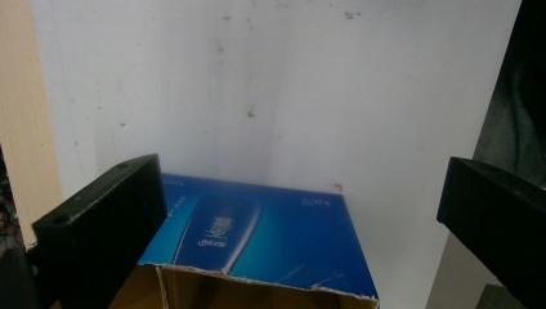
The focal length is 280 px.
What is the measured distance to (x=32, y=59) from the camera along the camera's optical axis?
316 millimetres

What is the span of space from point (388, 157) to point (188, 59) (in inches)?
9.83

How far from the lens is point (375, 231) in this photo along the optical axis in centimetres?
35.2

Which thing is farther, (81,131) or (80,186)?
(80,186)

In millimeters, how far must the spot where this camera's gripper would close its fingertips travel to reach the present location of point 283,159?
217

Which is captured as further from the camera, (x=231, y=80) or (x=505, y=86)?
(x=505, y=86)

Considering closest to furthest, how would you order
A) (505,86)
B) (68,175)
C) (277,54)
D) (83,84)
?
1. (277,54)
2. (83,84)
3. (68,175)
4. (505,86)

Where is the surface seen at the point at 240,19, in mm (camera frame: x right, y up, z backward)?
(-34, 140, -288)

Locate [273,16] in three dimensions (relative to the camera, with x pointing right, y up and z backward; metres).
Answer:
(0.000, 0.142, -0.285)

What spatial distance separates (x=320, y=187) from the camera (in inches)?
13.34

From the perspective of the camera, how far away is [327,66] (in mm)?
297

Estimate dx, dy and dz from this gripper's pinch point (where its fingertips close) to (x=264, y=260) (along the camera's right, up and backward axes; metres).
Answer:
(-0.016, -0.072, -0.095)

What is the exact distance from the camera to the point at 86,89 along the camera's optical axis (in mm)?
321

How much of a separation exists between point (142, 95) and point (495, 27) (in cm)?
37.8

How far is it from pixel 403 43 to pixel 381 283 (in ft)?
0.99

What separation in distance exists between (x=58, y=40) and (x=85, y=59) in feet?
0.11

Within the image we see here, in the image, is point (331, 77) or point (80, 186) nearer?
point (331, 77)

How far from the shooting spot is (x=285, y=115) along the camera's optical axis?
0.32 meters

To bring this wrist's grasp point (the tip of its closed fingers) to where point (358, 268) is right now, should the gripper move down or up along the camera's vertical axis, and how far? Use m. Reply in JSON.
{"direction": "down", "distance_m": 0.079}

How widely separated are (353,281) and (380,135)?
174 millimetres

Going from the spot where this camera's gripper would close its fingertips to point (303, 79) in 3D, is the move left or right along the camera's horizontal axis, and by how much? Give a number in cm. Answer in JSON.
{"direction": "right", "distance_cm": 2.3}

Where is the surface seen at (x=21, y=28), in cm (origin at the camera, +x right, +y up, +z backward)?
(-27.7, 13.8, -30.6)

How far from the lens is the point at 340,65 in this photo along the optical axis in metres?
0.30

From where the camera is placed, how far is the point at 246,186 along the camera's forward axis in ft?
1.11

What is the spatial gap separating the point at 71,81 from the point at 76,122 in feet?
0.16

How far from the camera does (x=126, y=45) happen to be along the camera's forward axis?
303 mm

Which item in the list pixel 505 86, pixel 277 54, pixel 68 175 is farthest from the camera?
pixel 505 86
